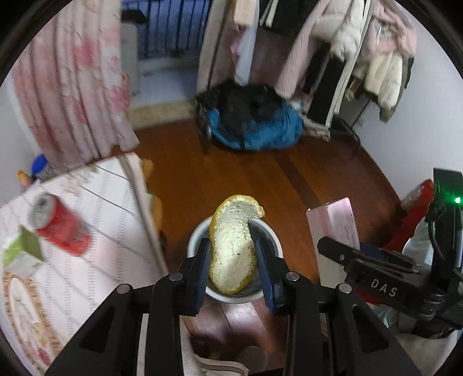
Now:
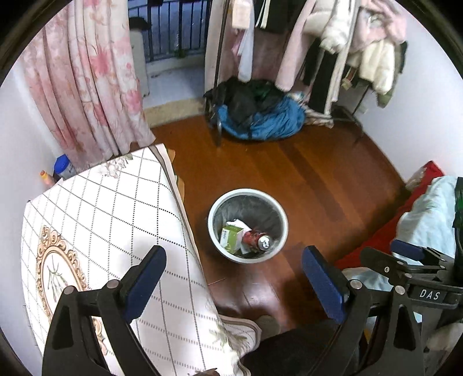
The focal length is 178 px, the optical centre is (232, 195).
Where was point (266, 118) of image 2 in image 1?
[261, 126]
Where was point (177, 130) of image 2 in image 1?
[163, 133]
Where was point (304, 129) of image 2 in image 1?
[301, 141]
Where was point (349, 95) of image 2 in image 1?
[350, 107]
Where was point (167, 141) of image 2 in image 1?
[151, 146]
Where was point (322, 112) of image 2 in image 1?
[322, 123]
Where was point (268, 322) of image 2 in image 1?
[255, 351]
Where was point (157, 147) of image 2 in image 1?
[128, 158]
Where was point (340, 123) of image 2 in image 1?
[337, 137]
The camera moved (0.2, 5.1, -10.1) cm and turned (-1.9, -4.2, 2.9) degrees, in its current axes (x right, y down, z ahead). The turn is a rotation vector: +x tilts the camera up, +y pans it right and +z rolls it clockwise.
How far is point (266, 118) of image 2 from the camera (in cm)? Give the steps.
Match in image 1: (261, 126)
Lens distortion: too large to triangulate
Depth ≈ 95.5 cm
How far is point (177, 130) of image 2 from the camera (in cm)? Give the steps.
Match in image 1: (163, 133)
Lens distortion: too large to triangulate
Depth ≈ 111.1 cm
